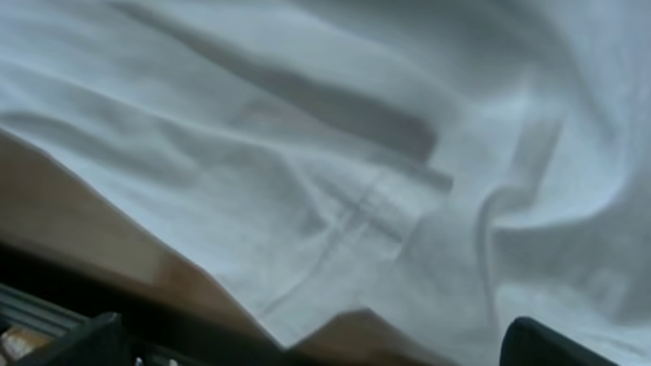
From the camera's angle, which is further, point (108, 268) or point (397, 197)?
point (108, 268)

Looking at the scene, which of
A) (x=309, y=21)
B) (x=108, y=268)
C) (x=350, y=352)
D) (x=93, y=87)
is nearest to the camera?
(x=309, y=21)

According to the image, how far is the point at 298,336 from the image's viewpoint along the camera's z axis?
21.1cm

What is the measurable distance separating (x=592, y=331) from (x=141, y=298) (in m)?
0.23

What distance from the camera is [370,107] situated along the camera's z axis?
0.407ft

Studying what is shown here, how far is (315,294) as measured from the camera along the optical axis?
18.3 centimetres

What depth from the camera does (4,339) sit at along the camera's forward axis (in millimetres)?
298

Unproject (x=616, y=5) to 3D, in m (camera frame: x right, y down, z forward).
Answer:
(0.063, -0.038, 0.092)

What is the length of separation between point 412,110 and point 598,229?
67mm

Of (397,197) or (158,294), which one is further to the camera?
(158,294)

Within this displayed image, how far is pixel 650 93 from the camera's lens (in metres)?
0.10

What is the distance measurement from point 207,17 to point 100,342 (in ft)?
0.29

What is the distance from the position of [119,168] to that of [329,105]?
0.09m

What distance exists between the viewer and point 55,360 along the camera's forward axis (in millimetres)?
68

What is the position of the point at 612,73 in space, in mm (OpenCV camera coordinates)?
(68, -26, 100)

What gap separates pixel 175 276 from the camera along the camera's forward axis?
0.22 m

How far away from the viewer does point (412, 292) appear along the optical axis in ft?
0.55

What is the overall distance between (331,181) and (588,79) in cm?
7.8

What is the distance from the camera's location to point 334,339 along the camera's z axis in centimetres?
20.7

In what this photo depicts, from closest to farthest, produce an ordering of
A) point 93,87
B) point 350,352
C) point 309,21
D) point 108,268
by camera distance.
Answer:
point 309,21, point 93,87, point 350,352, point 108,268

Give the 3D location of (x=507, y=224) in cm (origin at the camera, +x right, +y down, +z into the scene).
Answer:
(5.8, 1.3, 13.5)

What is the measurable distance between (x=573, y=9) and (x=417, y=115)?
0.145ft
